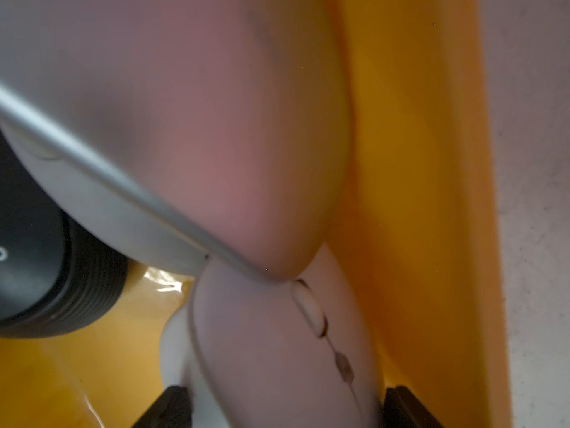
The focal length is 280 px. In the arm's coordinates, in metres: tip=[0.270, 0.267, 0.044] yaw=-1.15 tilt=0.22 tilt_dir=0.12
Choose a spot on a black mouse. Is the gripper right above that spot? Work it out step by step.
Black mouse: at (11, 273)
Going straight down, the gripper lands at: (294, 402)
Error right in the picture ≈ -0.086 m
Error up in the picture ≈ 0.044 m
Picture right, in the arm's axes = (cos(yaw), sin(yaw)) = (cos(-1.15), sin(-1.15)) = (0.408, -0.913)
Picture up, in the arm's axes = (-sin(yaw), cos(yaw)) = (0.913, 0.408)
Move = error right × picture right + error up × picture up = -0.086 × (0.408, -0.913) + 0.044 × (0.913, 0.408) = (0.005, 0.096) m
Goal = tip + move = (0.270, 0.267) + (0.005, 0.096) = (0.275, 0.363) m
Distance to move = √(0.005² + 0.096²) = 0.096 m
Lined up (within 0.02 m)? 0.096 ≥ 0.02, so no
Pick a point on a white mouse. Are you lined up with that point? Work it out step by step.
White mouse: at (309, 385)
Going straight down, the gripper lands at: (294, 402)
Error right in the picture ≈ 0.002 m
Error up in the picture ≈ 0.021 m
Picture right, in the arm's axes = (cos(yaw), sin(yaw)) = (cos(-1.15), sin(-1.15)) = (0.408, -0.913)
Picture up, in the arm's axes = (-sin(yaw), cos(yaw)) = (0.913, 0.408)
Move = error right × picture right + error up × picture up = 0.002 × (0.408, -0.913) + 0.021 × (0.913, 0.408) = (0.020, 0.007) m
Goal = tip + move = (0.270, 0.267) + (0.020, 0.007) = (0.290, 0.274) m
Distance to move = √(0.020² + 0.007²) = 0.021 m
Lined up (within 0.02 m)? 0.021 ≥ 0.02, so no
